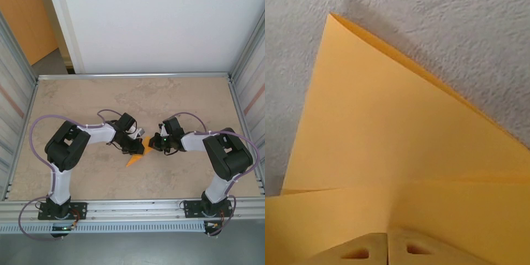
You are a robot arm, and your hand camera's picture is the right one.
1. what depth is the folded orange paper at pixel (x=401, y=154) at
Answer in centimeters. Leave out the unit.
8.6
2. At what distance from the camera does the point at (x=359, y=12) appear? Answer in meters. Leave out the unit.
0.087
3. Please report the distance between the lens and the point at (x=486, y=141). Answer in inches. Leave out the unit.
2.9
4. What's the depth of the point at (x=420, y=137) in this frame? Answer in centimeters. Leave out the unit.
8.2
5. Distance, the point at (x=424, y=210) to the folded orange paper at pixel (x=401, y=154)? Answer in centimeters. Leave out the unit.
1.2
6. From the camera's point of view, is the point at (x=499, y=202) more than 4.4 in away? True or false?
false
